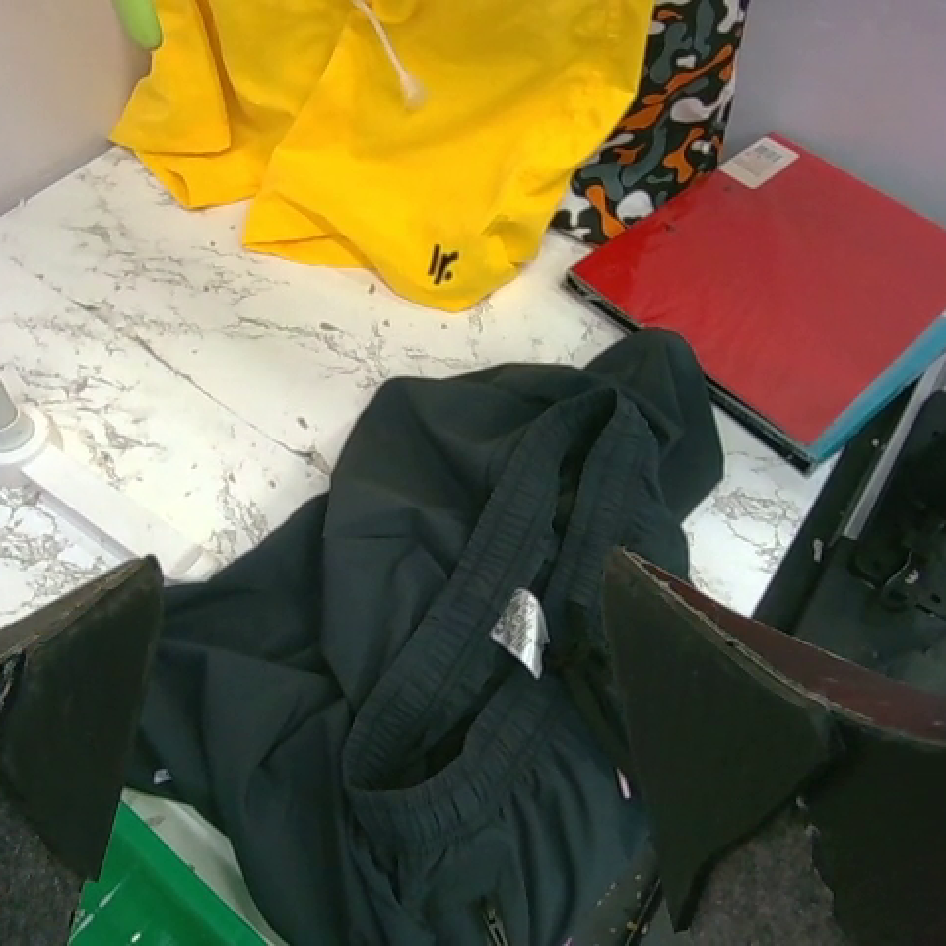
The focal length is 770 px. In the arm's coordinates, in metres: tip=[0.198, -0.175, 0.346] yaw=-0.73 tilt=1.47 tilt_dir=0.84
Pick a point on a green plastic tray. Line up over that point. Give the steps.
Green plastic tray: at (146, 901)
Going straight down, the gripper lands at: (380, 825)
Error right in the image ≈ -0.125 m
Error up in the image ≈ -0.030 m
Image right, in the arm's axes = (cos(yaw), sin(yaw)) = (cos(-0.73), sin(-0.73)) = (0.745, -0.667)
Image up, in the arm's axes = (-sin(yaw), cos(yaw)) = (0.667, 0.745)
Move = error right × image right + error up × image up = -0.125 × (0.745, -0.667) + (-0.030) × (0.667, 0.745) = (-0.113, 0.061) m
Target = tip + move = (0.198, -0.175) + (-0.113, 0.061) = (0.085, -0.114) m
Distance to move = √((-0.113)² + 0.061²) = 0.128 m
Lined up before moving (within 0.02 m)? 0.128 ≥ 0.02, so no
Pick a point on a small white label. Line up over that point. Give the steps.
Small white label: at (519, 631)
Going straight down, the gripper lands at: (380, 825)
Error right in the image ≈ 0.081 m
Error up in the image ≈ 0.109 m
Image right, in the arm's axes = (cos(yaw), sin(yaw)) = (cos(-0.73), sin(-0.73)) = (0.745, -0.667)
Image up, in the arm's axes = (-sin(yaw), cos(yaw)) = (0.667, 0.745)
Move = error right × image right + error up × image up = 0.081 × (0.745, -0.667) + 0.109 × (0.667, 0.745) = (0.133, 0.027) m
Target = tip + move = (0.198, -0.175) + (0.133, 0.027) = (0.331, -0.148) m
Distance to move = √(0.133² + 0.027²) = 0.136 m
Lined up before moving (within 0.02 m)? 0.136 ≥ 0.02, so no
